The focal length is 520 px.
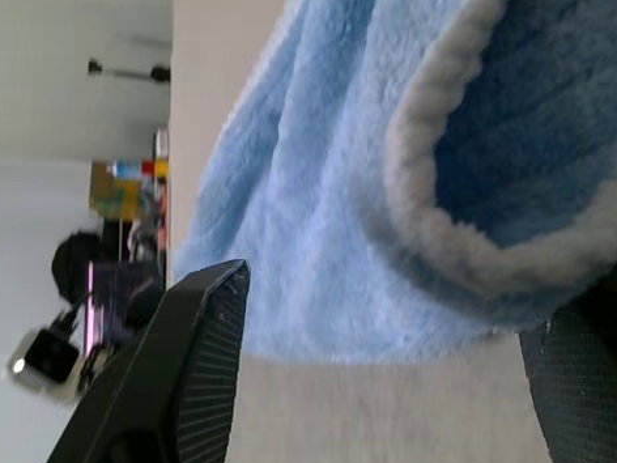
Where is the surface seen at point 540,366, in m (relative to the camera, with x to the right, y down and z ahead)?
(0.037, 0.021, 0.080)

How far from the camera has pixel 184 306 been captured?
2.95 inches

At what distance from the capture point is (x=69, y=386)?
0.42 meters

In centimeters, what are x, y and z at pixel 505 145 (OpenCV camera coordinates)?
(2.9, -1.3, 7.5)

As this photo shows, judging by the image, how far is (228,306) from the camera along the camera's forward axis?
0.277ft

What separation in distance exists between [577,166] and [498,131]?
1.2 centimetres

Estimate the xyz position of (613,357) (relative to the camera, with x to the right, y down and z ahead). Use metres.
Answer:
(0.039, 0.016, 0.064)

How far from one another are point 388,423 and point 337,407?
40 millimetres

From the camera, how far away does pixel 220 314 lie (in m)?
0.08

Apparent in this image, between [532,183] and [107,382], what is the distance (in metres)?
0.06

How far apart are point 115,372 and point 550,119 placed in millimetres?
68

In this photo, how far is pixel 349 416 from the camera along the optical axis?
189 mm

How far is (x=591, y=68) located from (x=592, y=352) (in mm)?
38

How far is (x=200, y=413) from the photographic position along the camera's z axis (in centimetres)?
6.9

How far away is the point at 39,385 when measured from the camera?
1.358 ft

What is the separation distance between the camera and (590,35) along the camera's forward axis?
68mm

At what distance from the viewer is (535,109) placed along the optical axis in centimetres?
7.2
